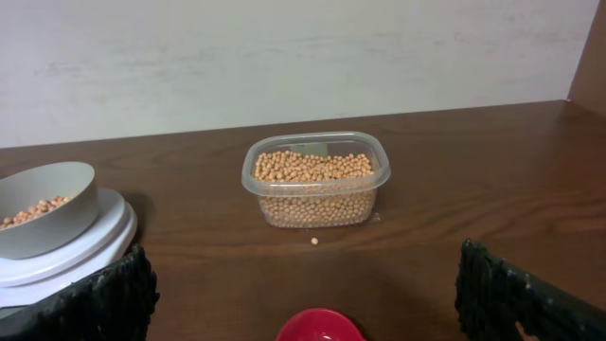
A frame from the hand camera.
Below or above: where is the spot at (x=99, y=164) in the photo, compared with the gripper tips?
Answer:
The spot at (x=99, y=164) appears above the gripper tips in the photo.
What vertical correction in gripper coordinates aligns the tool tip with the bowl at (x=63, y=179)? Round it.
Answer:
For the arm to point straight at the bowl at (x=63, y=179), its up/down shift in the gripper frame is 9 centimeters down.
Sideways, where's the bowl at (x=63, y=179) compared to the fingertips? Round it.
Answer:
From here, 28 centimeters left.
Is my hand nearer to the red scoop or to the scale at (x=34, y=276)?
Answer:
That would be the red scoop.
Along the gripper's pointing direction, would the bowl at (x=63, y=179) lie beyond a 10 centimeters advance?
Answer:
yes
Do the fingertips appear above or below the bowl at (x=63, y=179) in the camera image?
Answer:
In the camera image, the fingertips are below the bowl at (x=63, y=179).
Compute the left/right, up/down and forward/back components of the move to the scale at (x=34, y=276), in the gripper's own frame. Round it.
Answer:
You'd move 24 centimeters left, 13 centimeters down and 14 centimeters forward.
